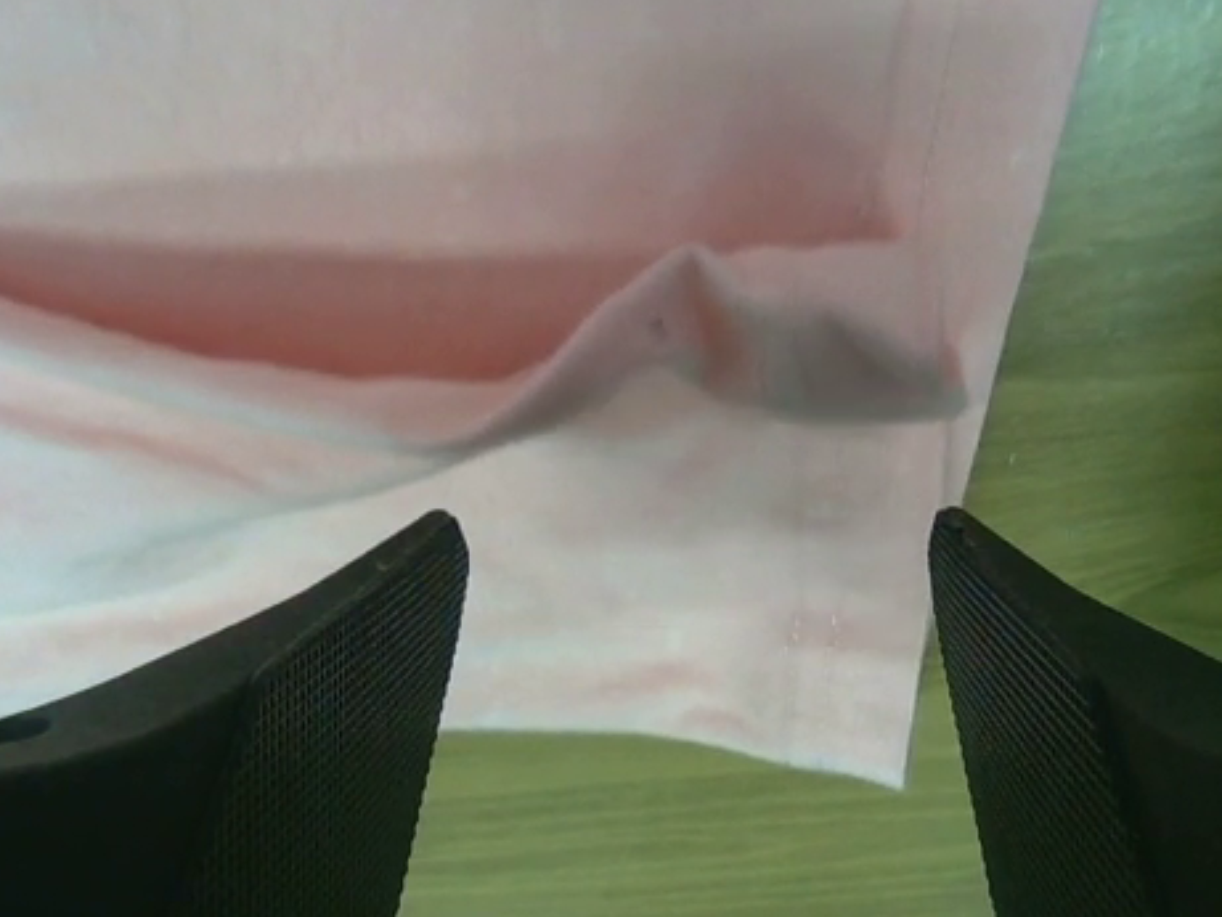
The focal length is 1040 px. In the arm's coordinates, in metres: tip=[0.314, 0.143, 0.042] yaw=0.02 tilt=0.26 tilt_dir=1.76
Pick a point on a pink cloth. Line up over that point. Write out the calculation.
Pink cloth: pixel (528, 147)
Going straight down, the gripper lands at: (703, 417)
Offset right in the image ≈ -0.023 m
Offset up in the image ≈ 0.046 m
Image right, in the arm's axes = (cos(yaw), sin(yaw)) = (cos(0.02), sin(0.02)) = (1.000, 0.020)
Image up, in the arm's axes = (-sin(yaw), cos(yaw)) = (-0.020, 1.000)
Move = offset right · image right + offset up · image up = -0.023 · (1.000, 0.020) + 0.046 · (-0.020, 1.000) = (-0.024, 0.046) m
Goal = tip + move = (0.314, 0.143) + (-0.024, 0.046) = (0.290, 0.189) m
Distance to move = √((-0.024)² + 0.046²) = 0.052 m
Lined up to begin with (within 0.02 m)? 0.052 ≥ 0.02, so no
